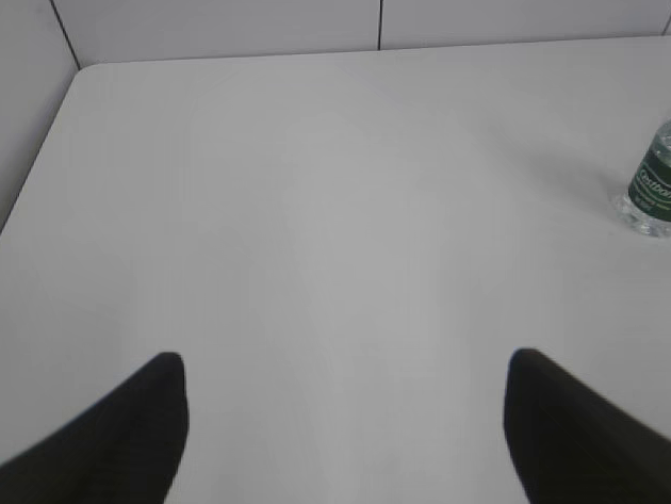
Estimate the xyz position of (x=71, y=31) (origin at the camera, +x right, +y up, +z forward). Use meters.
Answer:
(-0.338, 0.283, 0.669)

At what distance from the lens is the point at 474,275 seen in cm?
44.8

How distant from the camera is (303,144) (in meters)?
0.572

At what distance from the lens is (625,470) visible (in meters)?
0.076

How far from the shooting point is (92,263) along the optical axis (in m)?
0.471

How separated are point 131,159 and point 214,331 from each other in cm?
25.1

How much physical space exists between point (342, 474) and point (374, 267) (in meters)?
0.173

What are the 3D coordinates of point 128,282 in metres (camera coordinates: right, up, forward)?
(-0.179, -0.027, 0.456)

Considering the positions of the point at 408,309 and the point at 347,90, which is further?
the point at 347,90

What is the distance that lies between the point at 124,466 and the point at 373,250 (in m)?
0.388

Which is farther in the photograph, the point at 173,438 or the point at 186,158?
the point at 186,158

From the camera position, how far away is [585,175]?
0.523m

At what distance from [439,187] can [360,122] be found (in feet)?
0.443

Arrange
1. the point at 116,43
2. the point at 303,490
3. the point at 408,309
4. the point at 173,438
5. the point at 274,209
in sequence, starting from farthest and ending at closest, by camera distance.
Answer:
the point at 116,43 > the point at 274,209 > the point at 408,309 > the point at 303,490 > the point at 173,438

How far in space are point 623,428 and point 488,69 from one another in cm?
64.1

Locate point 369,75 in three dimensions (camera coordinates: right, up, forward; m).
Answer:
(0.042, 0.224, 0.657)

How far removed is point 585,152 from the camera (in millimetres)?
544

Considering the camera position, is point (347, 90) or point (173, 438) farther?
point (347, 90)

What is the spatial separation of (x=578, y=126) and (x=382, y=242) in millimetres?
275

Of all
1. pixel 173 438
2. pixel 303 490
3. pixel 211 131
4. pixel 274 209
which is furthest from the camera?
pixel 211 131

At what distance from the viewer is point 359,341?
41.0 centimetres

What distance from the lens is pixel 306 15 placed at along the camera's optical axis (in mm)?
668

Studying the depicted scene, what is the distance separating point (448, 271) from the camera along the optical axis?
1.483 ft
